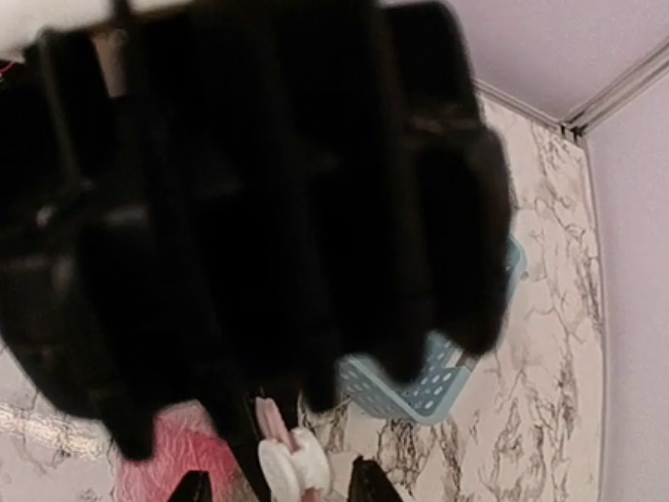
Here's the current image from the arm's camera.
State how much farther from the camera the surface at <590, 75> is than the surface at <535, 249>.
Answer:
Around 0.119 m
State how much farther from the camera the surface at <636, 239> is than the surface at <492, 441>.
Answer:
Around 0.140 m
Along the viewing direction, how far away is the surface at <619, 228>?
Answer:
Around 0.667 m
